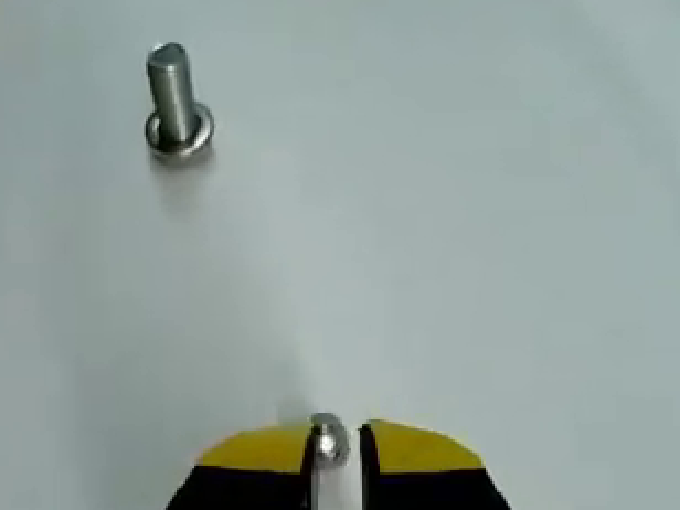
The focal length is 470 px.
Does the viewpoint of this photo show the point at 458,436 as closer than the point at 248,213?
Yes

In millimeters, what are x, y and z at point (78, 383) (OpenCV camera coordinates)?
(-115, 59, 179)

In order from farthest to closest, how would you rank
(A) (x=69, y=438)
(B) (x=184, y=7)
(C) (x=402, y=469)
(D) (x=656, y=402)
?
(B) (x=184, y=7) → (D) (x=656, y=402) → (A) (x=69, y=438) → (C) (x=402, y=469)

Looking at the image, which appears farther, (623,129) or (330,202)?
(623,129)

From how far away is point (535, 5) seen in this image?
1.142ft

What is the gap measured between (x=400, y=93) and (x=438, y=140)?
0.040m

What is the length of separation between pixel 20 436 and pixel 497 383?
0.729 ft

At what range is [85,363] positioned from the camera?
18.3 centimetres

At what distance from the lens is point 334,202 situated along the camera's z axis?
0.769 feet

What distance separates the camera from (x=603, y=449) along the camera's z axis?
0.198 metres

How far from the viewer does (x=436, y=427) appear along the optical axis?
0.640 feet

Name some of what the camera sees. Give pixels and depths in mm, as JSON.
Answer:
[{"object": "washer", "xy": [330, 440], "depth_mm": 183}, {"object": "threaded stud", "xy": [171, 100], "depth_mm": 190}]

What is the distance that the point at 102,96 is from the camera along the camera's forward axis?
0.243 meters

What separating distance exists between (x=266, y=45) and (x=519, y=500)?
295mm

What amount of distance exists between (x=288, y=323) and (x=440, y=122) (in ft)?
0.494

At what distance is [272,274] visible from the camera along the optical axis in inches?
8.43

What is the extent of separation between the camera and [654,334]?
0.230 m

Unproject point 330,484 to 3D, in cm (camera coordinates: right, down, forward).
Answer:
(-0.4, 9.7, 18.1)
